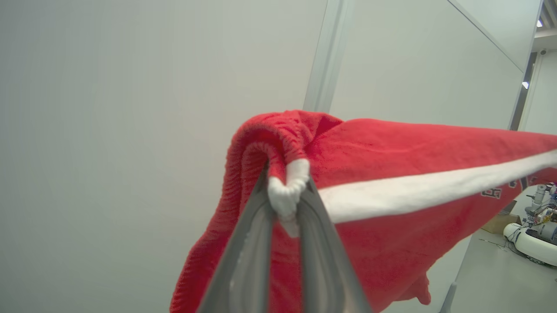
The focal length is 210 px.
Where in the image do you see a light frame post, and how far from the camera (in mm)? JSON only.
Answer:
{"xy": [323, 52], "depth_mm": 423}

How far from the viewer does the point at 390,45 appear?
0.492m

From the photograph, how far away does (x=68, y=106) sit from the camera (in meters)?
0.284

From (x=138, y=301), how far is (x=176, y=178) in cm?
24.5

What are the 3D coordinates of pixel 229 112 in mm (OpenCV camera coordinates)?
(-88, -63, 370)

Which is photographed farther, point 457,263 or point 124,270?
point 457,263

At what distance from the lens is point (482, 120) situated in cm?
72.0

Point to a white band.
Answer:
(413, 191)

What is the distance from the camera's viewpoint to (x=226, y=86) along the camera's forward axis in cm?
36.0

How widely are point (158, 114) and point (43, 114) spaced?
14.8cm

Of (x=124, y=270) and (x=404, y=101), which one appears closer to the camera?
(x=124, y=270)

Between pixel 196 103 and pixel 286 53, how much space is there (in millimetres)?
188

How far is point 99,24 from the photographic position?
10.88 inches

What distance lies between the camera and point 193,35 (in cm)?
32.5

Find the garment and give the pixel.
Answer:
(391, 151)

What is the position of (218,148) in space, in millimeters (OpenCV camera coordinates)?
(-108, 0, 374)

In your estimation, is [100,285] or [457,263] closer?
[100,285]

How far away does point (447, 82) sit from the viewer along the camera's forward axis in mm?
603

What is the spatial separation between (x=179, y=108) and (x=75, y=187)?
0.193 m

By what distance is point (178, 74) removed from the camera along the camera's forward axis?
327mm
